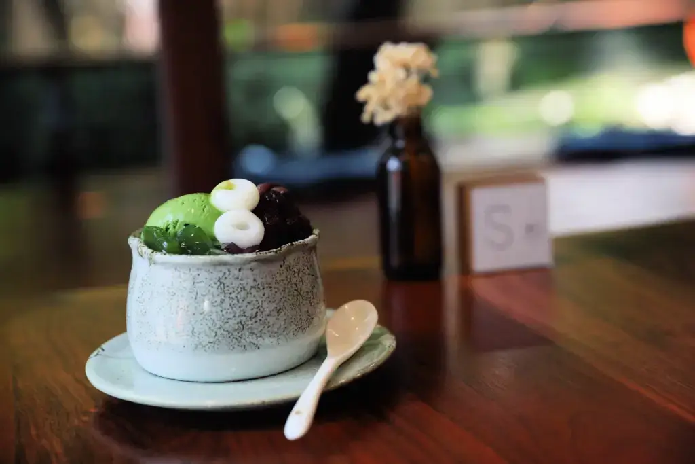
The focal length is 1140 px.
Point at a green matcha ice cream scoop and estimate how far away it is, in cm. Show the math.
Location: (186, 213)
Opposite edges: (149, 216), (221, 211)
Size in pixels = √((221 − 149)² + (216 − 211)²) = 72 px
Physical size ≈ 4.1 cm
Distance from the camera = focal length × physical size / size in pixels = 1140 × 4.1 / 72 = 64.9 cm
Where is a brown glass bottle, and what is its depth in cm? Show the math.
Location: (410, 204)
Opposite edges: (406, 116), (412, 279)
Size in pixels = √((412 − 406)² + (279 − 116)²) = 163 px
Physical size ≈ 12.8 cm
Distance from the camera = focal length × physical size / size in pixels = 1140 × 12.8 / 163 = 89.5 cm
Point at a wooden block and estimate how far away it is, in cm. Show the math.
Location: (503, 224)
Opposite edges: (495, 271), (512, 174)
Size in pixels = √((512 − 495)² + (271 − 174)²) = 98 px
Physical size ≈ 7.8 cm
Distance from the camera = focal length × physical size / size in pixels = 1140 × 7.8 / 98 = 90.7 cm
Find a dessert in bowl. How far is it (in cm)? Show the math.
Location: (225, 285)
Opposite edges: (144, 369), (298, 211)
Size in pixels = √((298 − 144)² + (369 − 211)²) = 221 px
Physical size ≈ 12.1 cm
Distance from the camera = focal length × physical size / size in pixels = 1140 × 12.1 / 221 = 62.4 cm
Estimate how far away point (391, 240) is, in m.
0.898
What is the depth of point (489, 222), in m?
0.904
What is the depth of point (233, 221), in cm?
62.3
